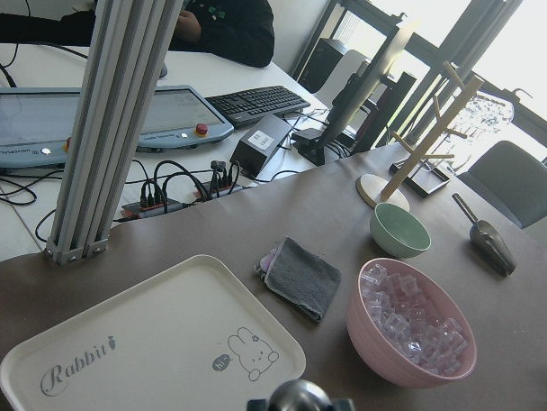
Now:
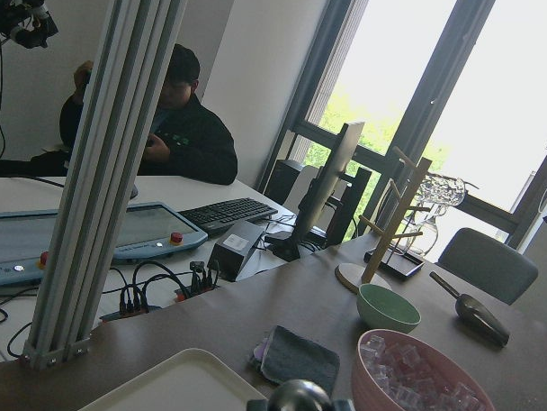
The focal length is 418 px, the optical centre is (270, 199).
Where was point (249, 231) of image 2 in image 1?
[276, 128]
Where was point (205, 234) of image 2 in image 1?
[231, 127]
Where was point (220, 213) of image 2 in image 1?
[250, 102]
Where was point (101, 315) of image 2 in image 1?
[123, 205]
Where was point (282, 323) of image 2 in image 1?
[292, 233]
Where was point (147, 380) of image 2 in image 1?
[159, 282]
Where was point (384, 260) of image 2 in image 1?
[410, 174]
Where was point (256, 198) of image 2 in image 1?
[290, 87]
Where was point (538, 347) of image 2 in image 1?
[542, 279]
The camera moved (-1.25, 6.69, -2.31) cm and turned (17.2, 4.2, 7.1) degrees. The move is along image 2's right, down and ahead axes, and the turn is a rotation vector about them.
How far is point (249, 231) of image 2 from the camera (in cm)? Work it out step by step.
Match in image 1: (276, 128)
Lens distortion: small
Corrected for the turn = (276, 128) rotated by (-17.2, -4.2, -7.1) degrees = (244, 256)
Parallax in y = 256 - 231 = 25 px
Pixels from centre = 256 - 199 = 57 px
Depth = (focal length * move down - pixels from centre * move ahead) / parallax = (418 * 6.69 - 57 * (-2.31)) / 25 = (2796.42 - (-131.67)) / 25 = 2928.09 / 25 = 117.1 cm
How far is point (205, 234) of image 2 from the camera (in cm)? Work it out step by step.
Match in image 1: (231, 127)
Lens distortion: small
Corrected for the turn = (231, 127) rotated by (-17.2, -4.2, -7.1) degrees = (199, 260)
Parallax in y = 260 - 234 = 26 px
Pixels from centre = 260 - 199 = 61 px
Depth = (focal length * move down - pixels from centre * move ahead) / parallax = (418 * 6.69 - 61 * (-2.31)) / 26 = (2796.42 - (-140.91)) / 26 = 2937.33 / 26 = 113.0 cm
